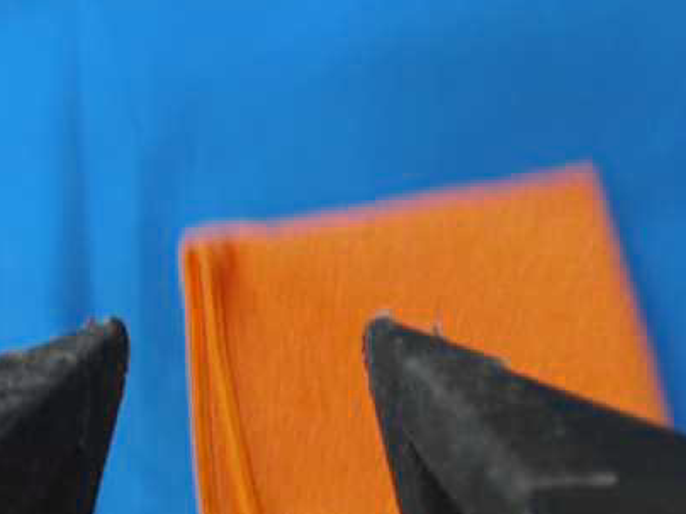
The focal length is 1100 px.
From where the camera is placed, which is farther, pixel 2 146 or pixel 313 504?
pixel 2 146

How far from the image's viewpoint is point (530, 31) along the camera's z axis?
438mm

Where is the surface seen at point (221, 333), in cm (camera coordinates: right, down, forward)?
(-4.1, 2.6, 36.8)

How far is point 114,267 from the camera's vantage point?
0.399 metres

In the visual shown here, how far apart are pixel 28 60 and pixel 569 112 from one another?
21.5 centimetres

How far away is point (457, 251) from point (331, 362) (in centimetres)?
5.8

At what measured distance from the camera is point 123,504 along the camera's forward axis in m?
0.355

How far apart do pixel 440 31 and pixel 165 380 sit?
0.579ft

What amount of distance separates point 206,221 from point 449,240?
9.0 cm

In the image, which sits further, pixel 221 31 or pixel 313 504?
pixel 221 31

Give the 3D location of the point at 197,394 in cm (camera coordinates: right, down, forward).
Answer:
(-4.8, 4.6, 36.2)

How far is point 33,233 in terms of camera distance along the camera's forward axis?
0.407 meters

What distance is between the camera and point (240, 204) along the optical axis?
0.408m

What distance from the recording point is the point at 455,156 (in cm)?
41.4

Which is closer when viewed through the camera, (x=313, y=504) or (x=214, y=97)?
(x=313, y=504)

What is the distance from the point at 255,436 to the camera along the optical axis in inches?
13.97

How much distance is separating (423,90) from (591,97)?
0.062 metres

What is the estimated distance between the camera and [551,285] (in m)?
0.375

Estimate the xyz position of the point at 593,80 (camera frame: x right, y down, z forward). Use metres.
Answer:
(0.094, -0.066, 0.427)

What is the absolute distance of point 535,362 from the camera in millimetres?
363

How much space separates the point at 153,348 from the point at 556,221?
14.6 cm
